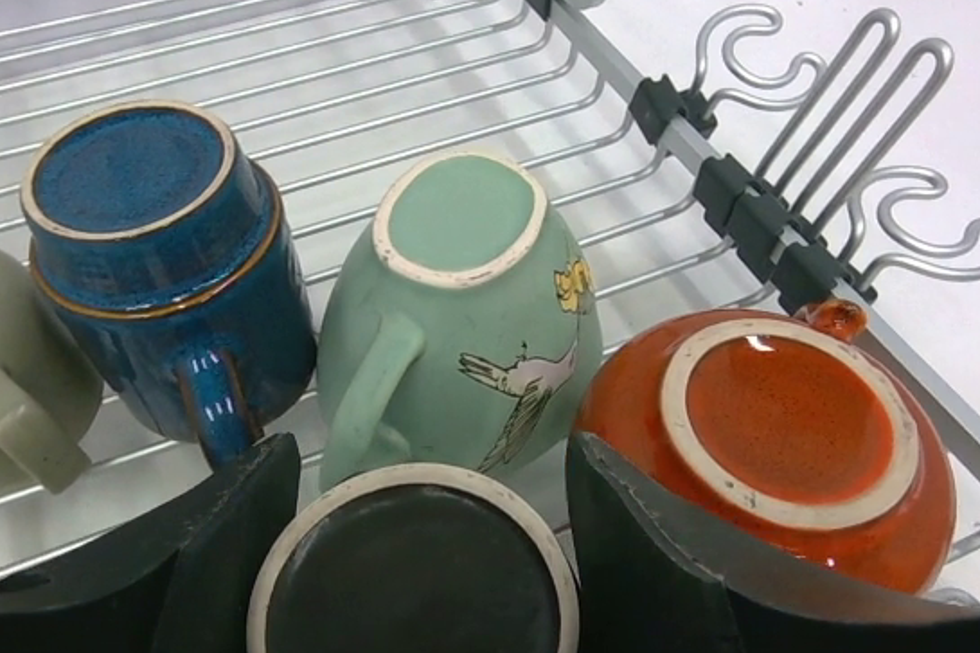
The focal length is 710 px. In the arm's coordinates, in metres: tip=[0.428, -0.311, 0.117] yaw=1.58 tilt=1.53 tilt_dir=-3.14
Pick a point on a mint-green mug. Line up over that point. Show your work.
Mint-green mug: at (459, 353)
Going straight down, the gripper lands at: (437, 606)
Error right in the picture ≈ 0.006 m
Error up in the picture ≈ 0.031 m
Picture right, in the arm's axes = (cos(yaw), sin(yaw)) = (cos(1.58), sin(1.58)) = (-0.009, 1.000)
Picture up, in the arm's axes = (-sin(yaw), cos(yaw)) = (-1.000, -0.009)
Move = error right × picture right + error up × picture up = 0.006 × (-0.009, 1.000) + 0.031 × (-1.000, -0.009) = (-0.031, 0.006) m
New position = tip + move = (0.428, -0.311) + (-0.031, 0.006) = (0.397, -0.305) m
Distance to move = √((-0.031)² + 0.006²) = 0.032 m
Lined up before moving (within 0.02 m)? 0.032 ≥ 0.02, so no
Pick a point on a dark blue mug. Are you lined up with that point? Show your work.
Dark blue mug: at (162, 261)
Going straight down, the gripper lands at: (437, 606)
Error right in the picture ≈ -0.060 m
Error up in the picture ≈ 0.038 m
Picture right, in the arm's axes = (cos(yaw), sin(yaw)) = (cos(1.58), sin(1.58)) = (-0.009, 1.000)
Picture up, in the arm's axes = (-sin(yaw), cos(yaw)) = (-1.000, -0.009)
Move = error right × picture right + error up × picture up = -0.060 × (-0.009, 1.000) + 0.038 × (-1.000, -0.009) = (-0.037, -0.060) m
New position = tip + move = (0.428, -0.311) + (-0.037, -0.060) = (0.391, -0.371) m
Distance to move = √((-0.037)² + (-0.060)²) = 0.070 m
Lined up (within 0.02 m)? 0.070 ≥ 0.02, so no
